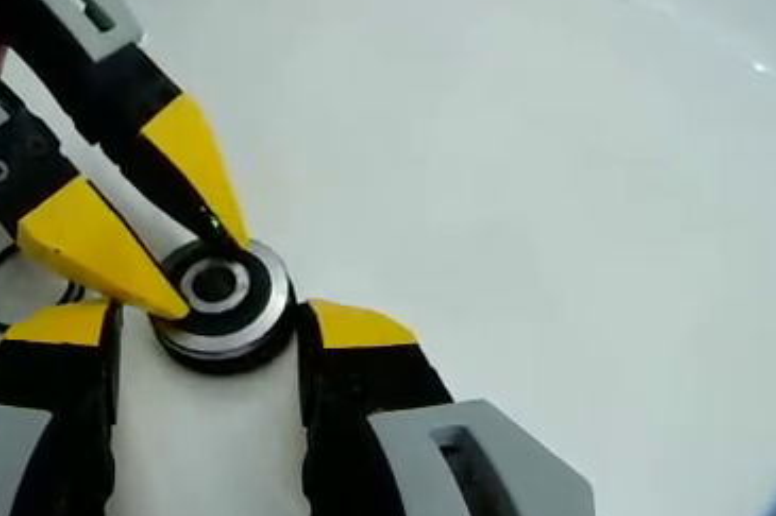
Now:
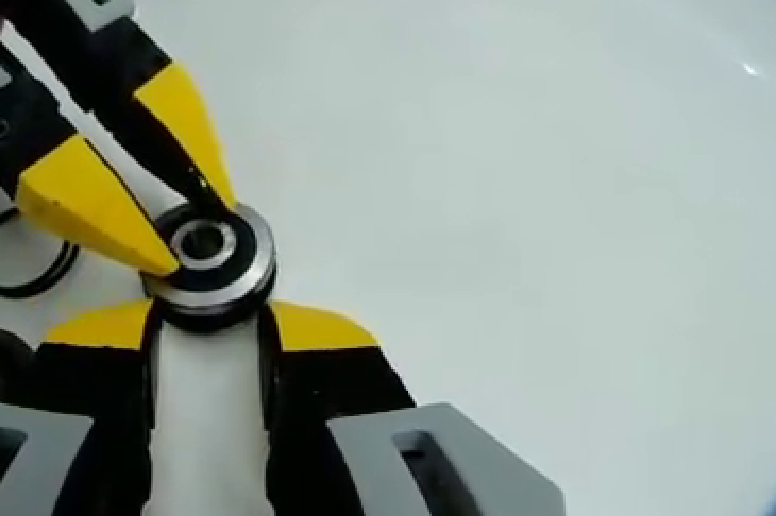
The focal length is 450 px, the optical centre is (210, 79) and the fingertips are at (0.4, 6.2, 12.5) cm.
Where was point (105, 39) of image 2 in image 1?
[109, 68]
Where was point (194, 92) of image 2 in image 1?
[204, 125]
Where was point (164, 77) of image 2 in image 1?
[173, 110]
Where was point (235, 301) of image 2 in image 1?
[250, 344]
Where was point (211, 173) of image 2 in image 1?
[223, 211]
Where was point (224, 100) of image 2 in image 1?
[235, 125]
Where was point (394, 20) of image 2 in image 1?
[406, 34]
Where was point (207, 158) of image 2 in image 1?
[218, 196]
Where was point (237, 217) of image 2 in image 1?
[250, 255]
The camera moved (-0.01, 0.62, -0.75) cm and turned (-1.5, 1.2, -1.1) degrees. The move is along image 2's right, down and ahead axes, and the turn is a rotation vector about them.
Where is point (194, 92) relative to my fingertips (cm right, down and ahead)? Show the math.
Same point in image 1: (204, 125)
Lens distortion: small
Without the rotation = (204, 125) rotated by (1.5, -1.2, 1.1) degrees = (194, 113)
Shift in y = 113 - 92 = 21 px
Pixels from centre = 113 - 79 = 34 px
Depth = (focal length * move down - pixels from centre * move ahead) / shift = (450 * 0.62 - 34 * (-0.75)) / 21 = (279 - (-25.5)) / 21 = 304.5 / 21 = 14.5 cm
Right of the camera = (x - centre x) * depth / focal length = (194 - 210) * 14.5 / 450 = -0.5 cm
Down from the camera = (y - centre y) * depth / focal length = (92 - 79) * 14.5 / 450 = 0.4 cm
From the fingertips = (right, down, depth) - fingertips = (-0.5, 0.4, 14.5) - (0.4, 6.2, 12.5) = (-0.9, -5.8, 2.0) cm
Is that point where the fingertips would close? no
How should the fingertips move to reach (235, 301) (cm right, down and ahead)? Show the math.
Same point in image 1: (250, 344)
Lens distortion: too large to triangulate
Depth by eye ≈ 11.4 cm
Right of the camera ≈ 0.7 cm
Down from the camera ≈ 6.2 cm
From the fingertips = (right, down, depth) - fingertips = (0.7, 6.2, 11.4) - (0.4, 6.2, 12.5) = (0.3, 0.0, -1.1) cm
Is that point where the fingertips would close? yes
